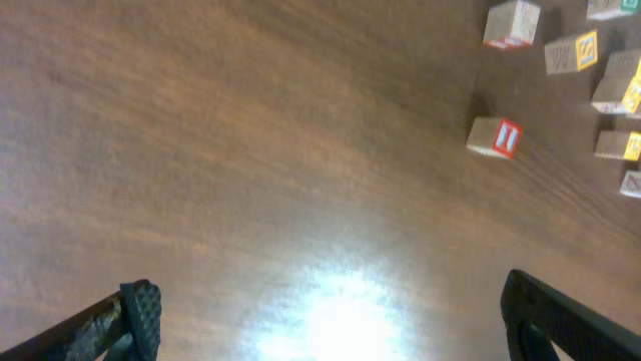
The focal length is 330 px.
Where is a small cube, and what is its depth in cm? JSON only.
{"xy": [573, 50], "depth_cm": 31.2}
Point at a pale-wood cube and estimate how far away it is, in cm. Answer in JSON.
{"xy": [619, 143], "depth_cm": 38.0}
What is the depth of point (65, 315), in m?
0.218
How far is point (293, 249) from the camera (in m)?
0.273
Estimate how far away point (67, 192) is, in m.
0.204
